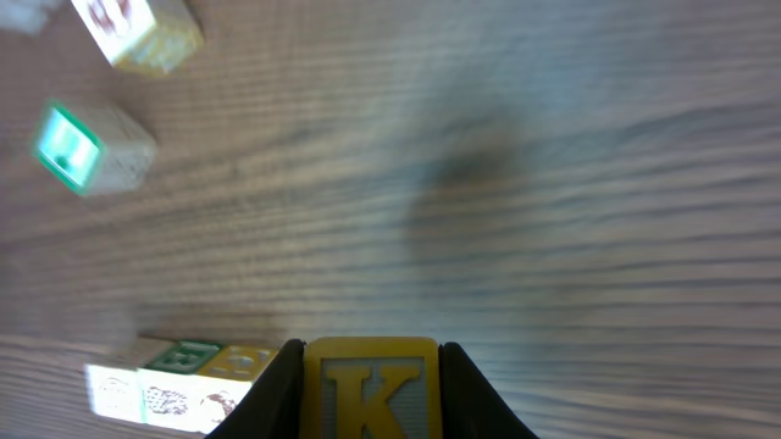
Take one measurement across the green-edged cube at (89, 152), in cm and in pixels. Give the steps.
Real size ≈ 4.4 cm
Endpoints: (72, 188), (113, 106)
Apparent size = sqrt((113 - 72)^2 + (188 - 106)^2) = 92 px
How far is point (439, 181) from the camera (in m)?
0.169
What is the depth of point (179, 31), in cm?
16.5
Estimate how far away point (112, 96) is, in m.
0.198
